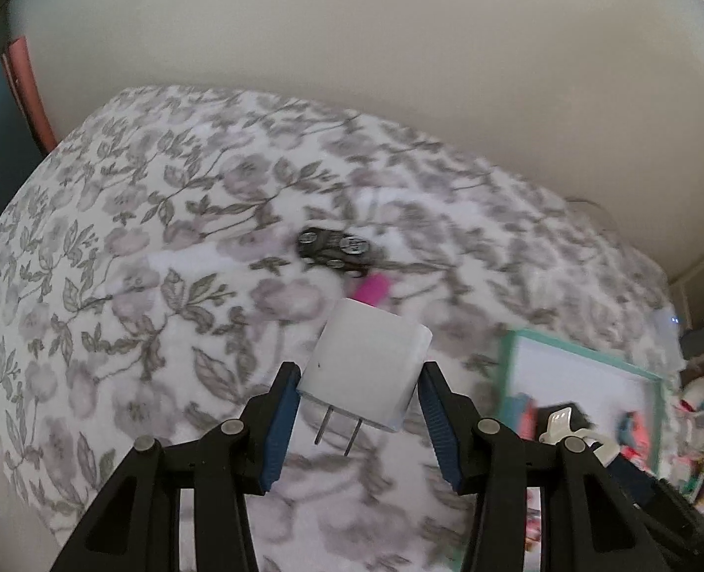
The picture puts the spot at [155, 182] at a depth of 31 cm.
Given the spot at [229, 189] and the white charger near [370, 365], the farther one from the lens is the spot at [229, 189].
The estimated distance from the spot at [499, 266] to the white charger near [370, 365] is 26 cm.
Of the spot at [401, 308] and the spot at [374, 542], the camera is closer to the spot at [374, 542].
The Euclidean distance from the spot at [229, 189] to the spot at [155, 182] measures 11 cm.
